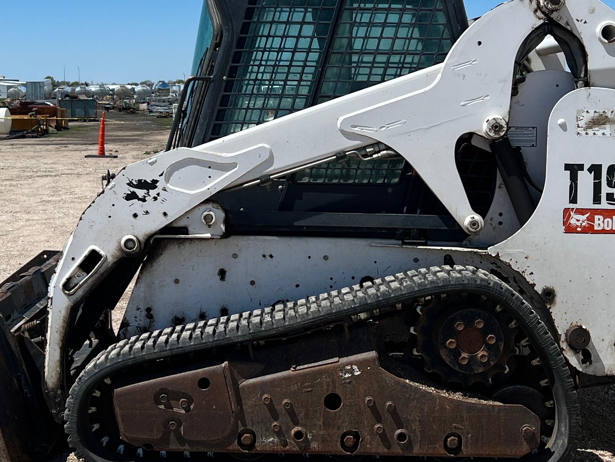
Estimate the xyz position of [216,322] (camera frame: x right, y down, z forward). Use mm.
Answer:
(-412, 406, 3798)

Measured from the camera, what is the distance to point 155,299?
13.1 feet

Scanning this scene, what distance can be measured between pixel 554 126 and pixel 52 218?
8.86 metres

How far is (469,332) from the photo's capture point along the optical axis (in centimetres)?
368

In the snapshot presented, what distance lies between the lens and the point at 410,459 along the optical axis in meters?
3.86

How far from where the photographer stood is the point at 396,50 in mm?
4077

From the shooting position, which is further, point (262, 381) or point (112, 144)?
point (112, 144)

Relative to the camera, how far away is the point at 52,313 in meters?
3.87

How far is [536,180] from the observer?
4064mm

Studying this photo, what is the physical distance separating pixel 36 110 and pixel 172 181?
35.6 metres

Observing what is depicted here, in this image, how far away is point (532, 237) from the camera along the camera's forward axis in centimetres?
382

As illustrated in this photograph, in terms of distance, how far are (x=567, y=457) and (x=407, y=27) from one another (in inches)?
82.3

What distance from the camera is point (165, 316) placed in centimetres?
402

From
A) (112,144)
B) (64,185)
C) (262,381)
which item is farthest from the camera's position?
(112,144)

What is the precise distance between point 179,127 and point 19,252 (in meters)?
5.30

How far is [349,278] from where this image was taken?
13.0 feet

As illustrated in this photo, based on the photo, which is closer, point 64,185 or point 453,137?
point 453,137

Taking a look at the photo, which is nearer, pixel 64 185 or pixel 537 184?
pixel 537 184

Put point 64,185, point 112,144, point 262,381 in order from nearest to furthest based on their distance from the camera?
point 262,381
point 64,185
point 112,144

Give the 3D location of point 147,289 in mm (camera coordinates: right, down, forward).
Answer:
(-761, 272, 3992)

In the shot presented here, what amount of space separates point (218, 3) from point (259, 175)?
0.94 metres

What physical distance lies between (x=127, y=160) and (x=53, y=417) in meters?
17.9

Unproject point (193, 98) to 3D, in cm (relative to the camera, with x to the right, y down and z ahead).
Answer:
(-58, -67, 419)
